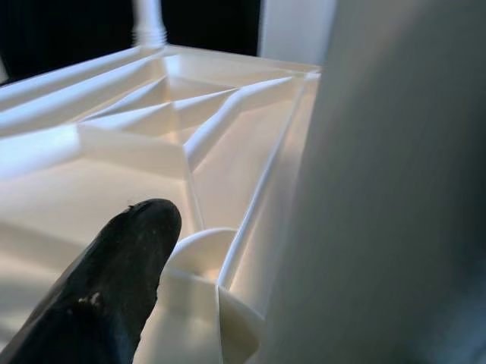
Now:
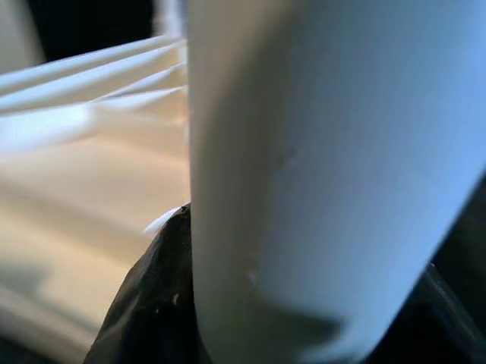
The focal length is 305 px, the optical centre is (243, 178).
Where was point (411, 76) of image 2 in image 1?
out of view
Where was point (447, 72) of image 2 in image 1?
out of view
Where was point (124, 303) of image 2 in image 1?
on the gripper
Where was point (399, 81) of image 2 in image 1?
out of view
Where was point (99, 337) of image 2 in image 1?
on the gripper
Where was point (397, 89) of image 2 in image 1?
out of view
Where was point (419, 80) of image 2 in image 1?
out of view
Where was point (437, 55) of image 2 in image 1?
out of view
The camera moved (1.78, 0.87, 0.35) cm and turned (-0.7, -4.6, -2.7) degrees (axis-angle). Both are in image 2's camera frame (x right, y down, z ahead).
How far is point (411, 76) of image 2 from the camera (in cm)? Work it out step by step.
Match in image 1: out of view, so can't triangulate
Estimated depth ≈ 4.2 cm
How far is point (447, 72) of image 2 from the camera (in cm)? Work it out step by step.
Match in image 1: out of view, so can't triangulate
Estimated depth ≈ 4.2 cm
